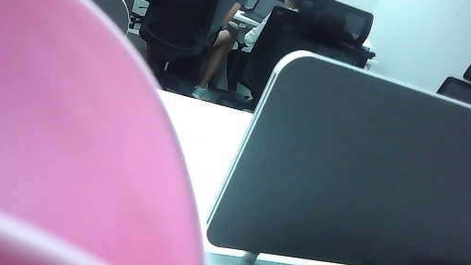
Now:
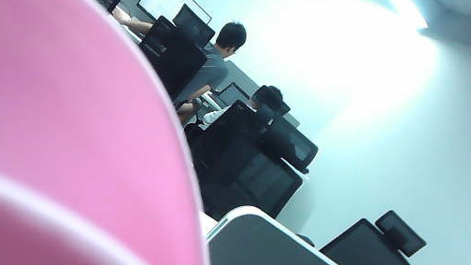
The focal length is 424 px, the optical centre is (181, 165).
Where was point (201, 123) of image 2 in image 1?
[244, 46]
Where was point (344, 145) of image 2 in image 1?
[405, 11]
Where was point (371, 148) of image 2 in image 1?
[436, 3]
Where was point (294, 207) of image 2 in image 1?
hidden
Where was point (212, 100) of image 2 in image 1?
[247, 18]
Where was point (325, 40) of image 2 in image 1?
out of view
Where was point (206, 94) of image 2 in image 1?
[238, 14]
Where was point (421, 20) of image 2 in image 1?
out of view
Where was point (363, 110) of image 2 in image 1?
out of view
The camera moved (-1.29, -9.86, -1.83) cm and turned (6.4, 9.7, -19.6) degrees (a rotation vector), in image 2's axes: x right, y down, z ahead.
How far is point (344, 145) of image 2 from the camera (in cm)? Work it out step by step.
Same point in image 1: (405, 11)
Lens distortion: small
Corrected for the turn = (405, 11) rotated by (-6.4, -9.7, 19.6) degrees = (344, 135)
Shift in y = 135 − 145 = -10 px
Pixels from centre = 135 − 165 = -30 px
Depth = (focal length × move down − pixels from centre × move ahead) ÷ shift = (424 × (-9.86) − (-30) × (-1.83)) ÷ (-10) = (-4180.64 − 54.9) ÷ (-10) = -4235.54 ÷ (-10) = 423.6 cm
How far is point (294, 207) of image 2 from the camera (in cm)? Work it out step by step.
Same point in image 1: hidden, so can't triangulate
Estimated depth ≈ 429.4 cm
